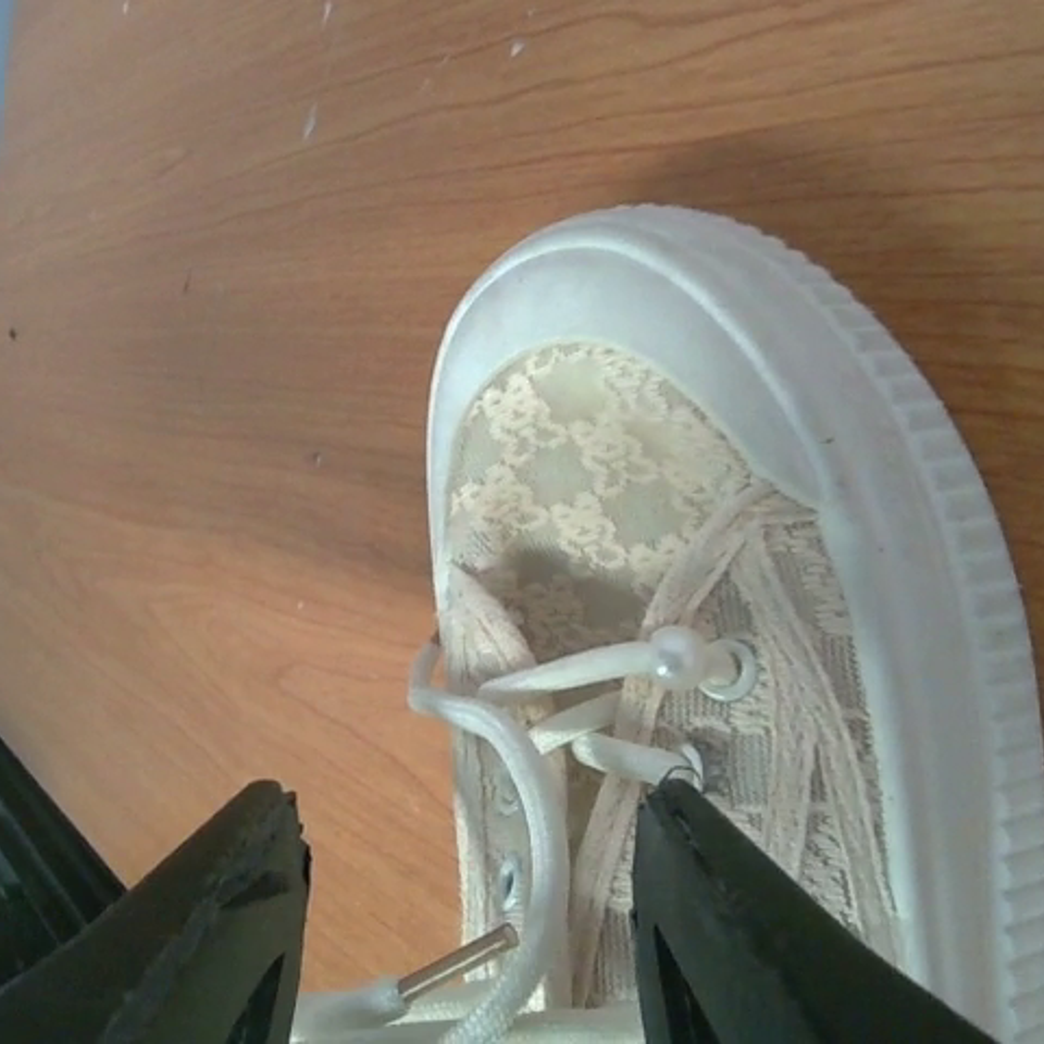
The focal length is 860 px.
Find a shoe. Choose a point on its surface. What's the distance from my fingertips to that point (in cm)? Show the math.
Where the fingertips would meet: at (467, 822), depth ~ 9.5 cm
Shoe: at (725, 570), depth ~ 12.6 cm
Ahead = object depth - fingertip depth = 12.6 - 9.5 = 3.1 cm
Right of the fingertips ~ 3.8 cm
Down from the fingertips ~ -2.6 cm
Distance = sqrt(ahead**2 + right**2 + down**2) = sqrt(3.1**2 + 3.8**2 + (-2.6)**2) = 5.6 cm
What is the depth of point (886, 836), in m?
0.11
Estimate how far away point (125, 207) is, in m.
0.42
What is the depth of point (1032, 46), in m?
0.14
